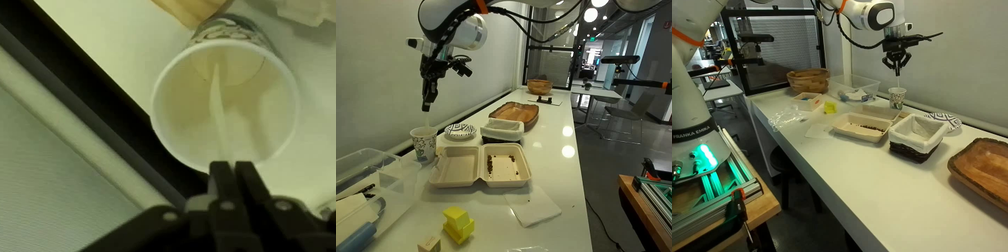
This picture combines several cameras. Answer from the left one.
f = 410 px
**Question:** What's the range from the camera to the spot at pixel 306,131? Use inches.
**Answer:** 14.4in

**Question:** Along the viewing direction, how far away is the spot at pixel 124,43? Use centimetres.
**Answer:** 34.7cm

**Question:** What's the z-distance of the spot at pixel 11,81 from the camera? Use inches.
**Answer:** 15.1in

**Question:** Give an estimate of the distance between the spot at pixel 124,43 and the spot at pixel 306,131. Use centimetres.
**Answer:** 17.8cm

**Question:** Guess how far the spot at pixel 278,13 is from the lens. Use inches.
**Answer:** 11.5in

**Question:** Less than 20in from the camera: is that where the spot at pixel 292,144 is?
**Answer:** Yes

